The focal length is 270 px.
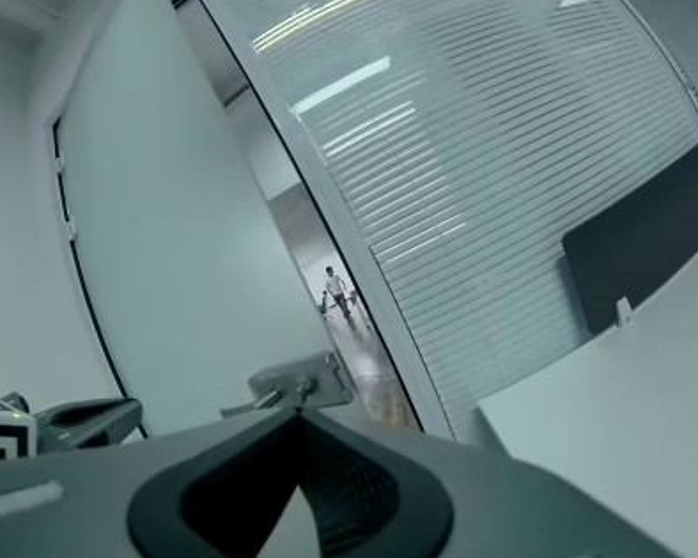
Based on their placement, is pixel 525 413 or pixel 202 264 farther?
pixel 202 264

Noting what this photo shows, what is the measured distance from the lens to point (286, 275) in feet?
1.951

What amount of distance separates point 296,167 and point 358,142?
150 mm

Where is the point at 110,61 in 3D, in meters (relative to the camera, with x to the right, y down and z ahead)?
(-0.880, -0.868, 0.602)

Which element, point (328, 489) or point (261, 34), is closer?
point (328, 489)

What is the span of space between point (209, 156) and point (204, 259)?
0.271m

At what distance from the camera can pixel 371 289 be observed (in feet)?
1.854

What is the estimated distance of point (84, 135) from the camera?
2.061 ft

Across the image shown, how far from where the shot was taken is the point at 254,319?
1.987ft

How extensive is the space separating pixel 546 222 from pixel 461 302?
10.48 inches

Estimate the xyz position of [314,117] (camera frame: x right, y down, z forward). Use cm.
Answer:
(-7.0, -37.4, 56.2)

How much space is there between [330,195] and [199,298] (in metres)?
0.419

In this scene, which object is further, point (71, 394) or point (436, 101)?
point (71, 394)

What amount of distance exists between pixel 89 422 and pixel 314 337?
0.469 m

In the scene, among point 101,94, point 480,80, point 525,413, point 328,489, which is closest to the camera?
point 328,489

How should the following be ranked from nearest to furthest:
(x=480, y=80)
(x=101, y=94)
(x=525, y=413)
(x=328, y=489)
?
(x=328, y=489), (x=525, y=413), (x=480, y=80), (x=101, y=94)

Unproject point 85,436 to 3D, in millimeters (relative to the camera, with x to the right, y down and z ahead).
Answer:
(-210, 135, 137)

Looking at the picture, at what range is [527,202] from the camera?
545mm

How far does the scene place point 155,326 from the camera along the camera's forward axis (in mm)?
636

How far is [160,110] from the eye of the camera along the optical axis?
594mm

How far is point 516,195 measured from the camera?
54.6cm

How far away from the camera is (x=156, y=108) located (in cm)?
59.4

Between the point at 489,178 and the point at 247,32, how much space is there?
0.744 meters
